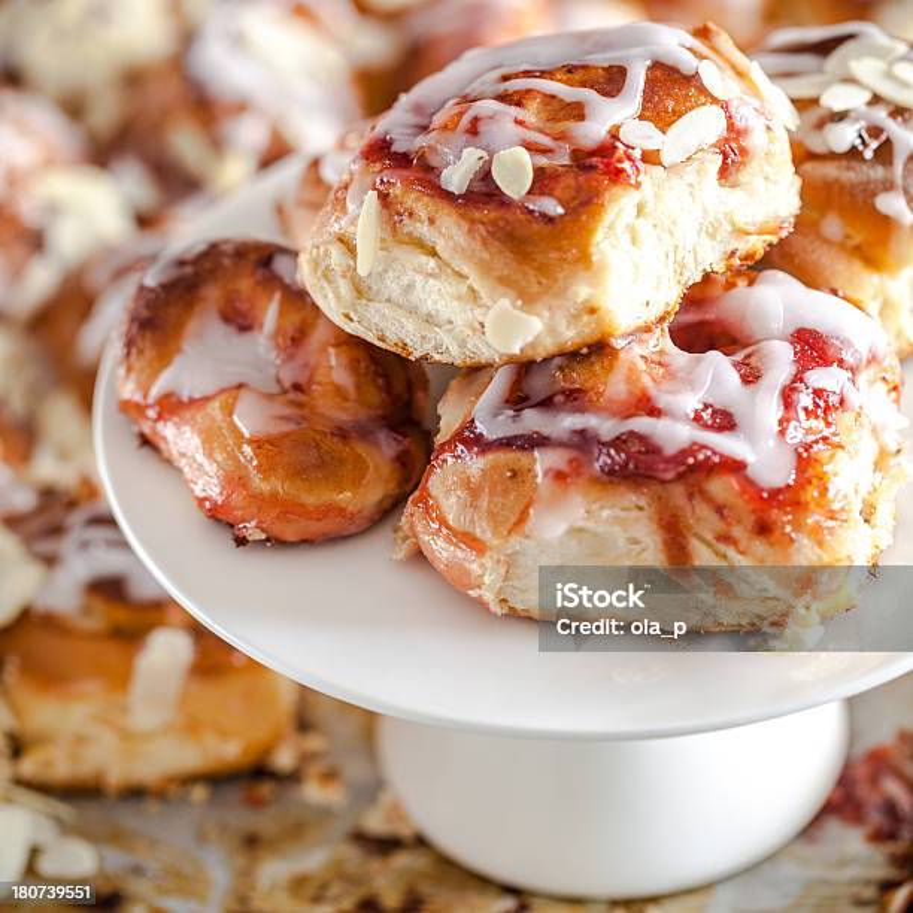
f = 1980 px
- Could you tell me the width of the sliced almond at (158,678)?
- 1.1 centimetres
- Determine the length of the jam-topped bun at (673,454).
- 7.6 centimetres
- How long is the cake stand pedestal base at (616,801) physically?
- 8.3 centimetres
- Report the depth value at the sliced almond at (158,678).
- 40.3 centimetres
- Estimate how far from the lens the cake stand pedestal base at (616,801) is.
- 38.5 centimetres
- Need the sliced almond at (158,678)'s length.
- 2.2 centimetres
- From where this photo was taken, how far away is the jam-topped bun at (673,454)?
- 29.0 centimetres
